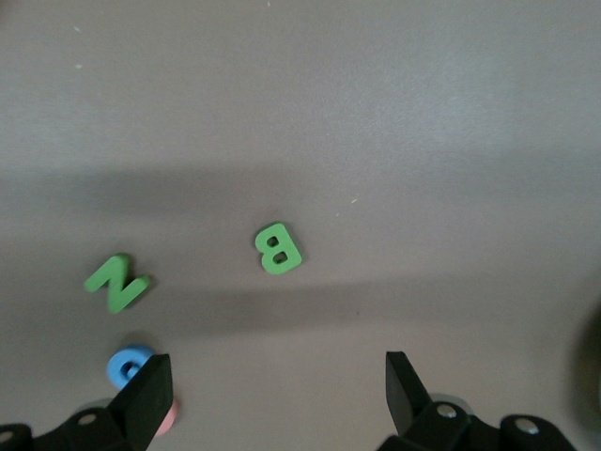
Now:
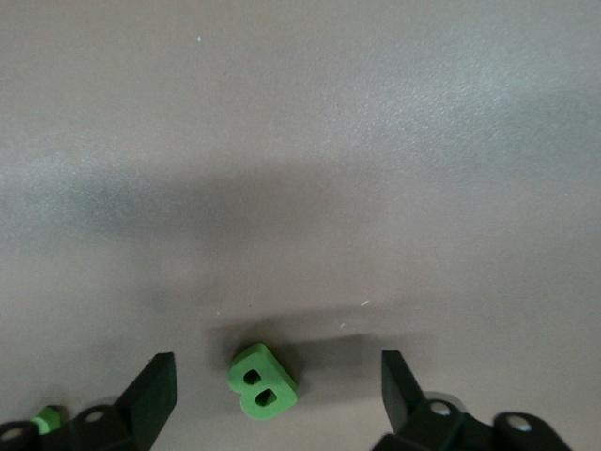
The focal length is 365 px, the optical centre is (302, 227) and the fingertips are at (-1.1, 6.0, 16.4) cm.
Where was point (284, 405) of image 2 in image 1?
[292, 264]
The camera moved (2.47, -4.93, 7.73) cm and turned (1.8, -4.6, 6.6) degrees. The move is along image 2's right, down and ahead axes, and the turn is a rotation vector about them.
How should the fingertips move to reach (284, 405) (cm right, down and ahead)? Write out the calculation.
Same point in image 1: (292, 264)
Lens distortion: small
Corrected for the turn = (292, 264) rotated by (-1.8, 4.6, -6.6) degrees = (326, 275)
Disparity in y = 275 - 405 = -130 px
Pixels from centre = 275 - 227 = 48 px
Depth = (focal length * move down - pixels from centre * move ahead) / disparity = (365 * (-4.93) - 48 * 7.73) / (-130) = (-1799.45 - 371.04) / (-130) = -2170.49 / (-130) = 16.7 cm
Right of the camera = (x - centre x) * depth / focal length = (284 - 302) * 16.7 / 365 = -0.8 cm
Down from the camera = (y - centre y) * depth / focal length = (405 - 227) * 16.7 / 365 = 8.1 cm
From the fingertips = (right, down, depth) - fingertips = (-0.8, 8.1, 16.7) - (-1.1, 6.0, 16.4) = (0.3, 2.1, 0.3) cm
Would closing now pinch that exact spot? no
